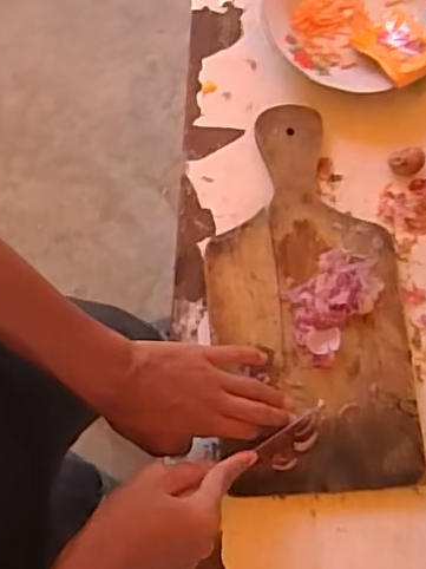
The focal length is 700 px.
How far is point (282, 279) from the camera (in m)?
0.602
